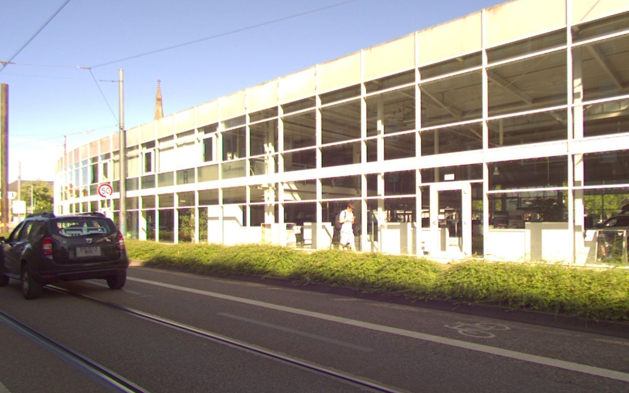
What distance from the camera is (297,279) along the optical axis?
9.92 meters

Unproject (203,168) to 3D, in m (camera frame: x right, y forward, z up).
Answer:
(-5.49, 22.04, 1.32)

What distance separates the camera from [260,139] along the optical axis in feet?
74.8

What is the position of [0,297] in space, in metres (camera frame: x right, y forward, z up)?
(-6.25, 9.03, -1.96)

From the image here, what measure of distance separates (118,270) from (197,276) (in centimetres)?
402

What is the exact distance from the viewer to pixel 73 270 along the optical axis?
7.92 meters

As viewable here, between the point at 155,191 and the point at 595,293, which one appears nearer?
the point at 595,293

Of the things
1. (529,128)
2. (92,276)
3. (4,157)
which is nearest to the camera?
(92,276)

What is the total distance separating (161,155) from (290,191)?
855 cm

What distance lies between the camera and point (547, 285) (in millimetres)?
6347

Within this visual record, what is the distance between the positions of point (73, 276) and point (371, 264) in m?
5.45

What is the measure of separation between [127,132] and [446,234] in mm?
22501

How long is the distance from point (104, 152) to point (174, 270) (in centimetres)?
2110

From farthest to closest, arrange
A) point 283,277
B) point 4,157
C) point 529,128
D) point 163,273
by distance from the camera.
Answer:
point 4,157 → point 529,128 → point 163,273 → point 283,277

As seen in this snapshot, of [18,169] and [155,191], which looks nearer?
[155,191]

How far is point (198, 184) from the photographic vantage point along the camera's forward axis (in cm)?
2243

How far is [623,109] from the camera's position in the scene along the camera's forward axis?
19.8 metres

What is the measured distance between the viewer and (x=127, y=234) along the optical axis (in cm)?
852

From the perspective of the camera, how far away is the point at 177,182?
23.9 metres

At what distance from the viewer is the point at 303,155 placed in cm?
3112

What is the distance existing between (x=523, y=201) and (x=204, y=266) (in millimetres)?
34572

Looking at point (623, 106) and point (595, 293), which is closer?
point (595, 293)

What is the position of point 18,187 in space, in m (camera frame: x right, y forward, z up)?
(-31.35, 48.34, 0.84)
